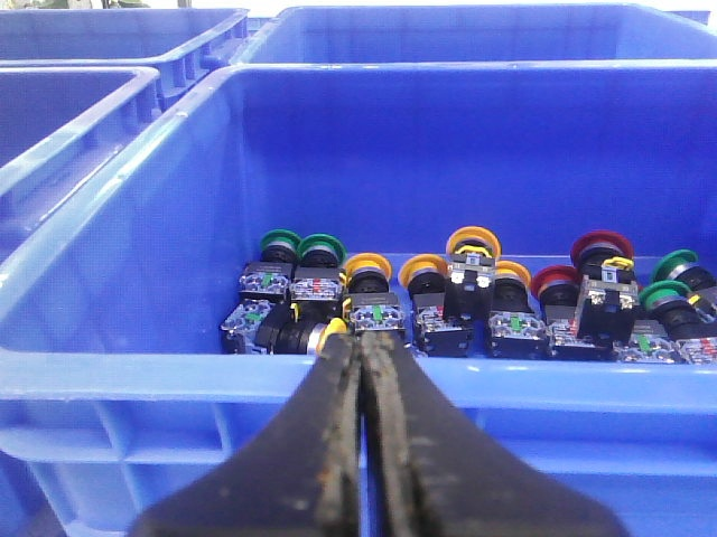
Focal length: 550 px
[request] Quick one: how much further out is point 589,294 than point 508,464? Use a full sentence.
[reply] The extra depth of point 589,294 over point 508,464 is 26.1 centimetres.
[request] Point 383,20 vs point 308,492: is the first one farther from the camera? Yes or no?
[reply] yes
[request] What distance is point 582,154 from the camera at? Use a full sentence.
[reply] Relative to the camera, point 582,154 sits at a depth of 42.5 centimetres.
